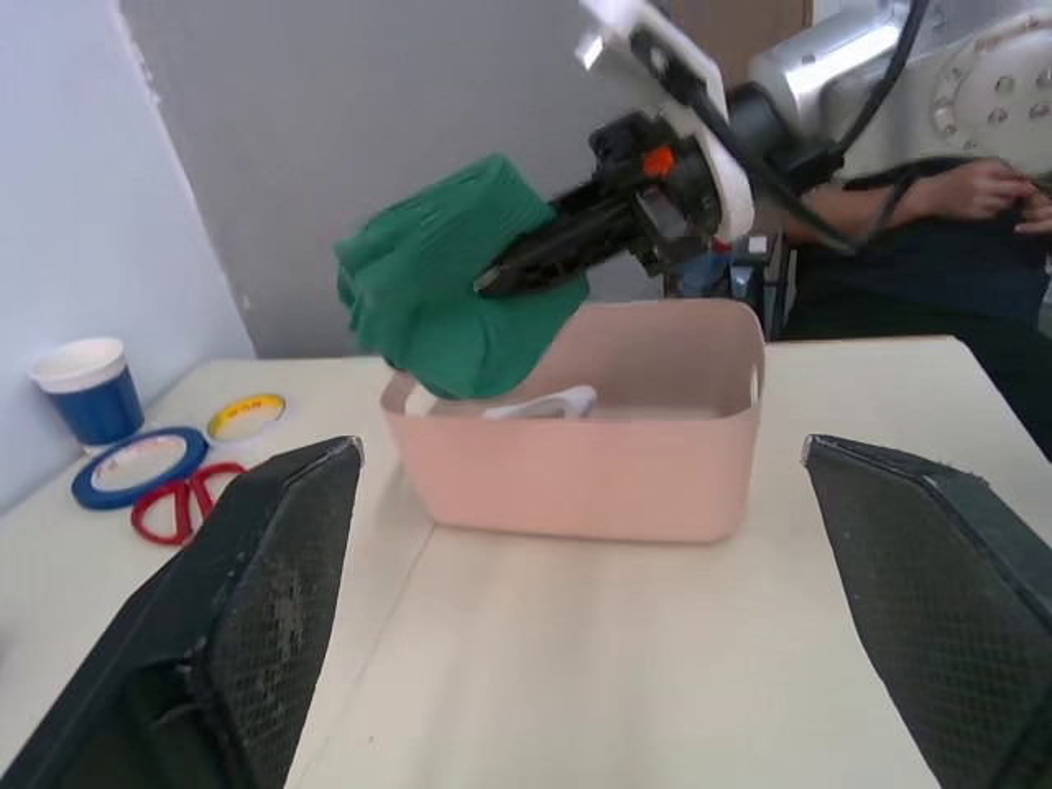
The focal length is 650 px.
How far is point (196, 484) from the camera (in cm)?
58.3
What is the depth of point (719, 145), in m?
0.233
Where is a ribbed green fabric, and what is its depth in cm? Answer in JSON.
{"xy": [411, 267], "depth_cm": 26.7}
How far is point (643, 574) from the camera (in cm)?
42.7
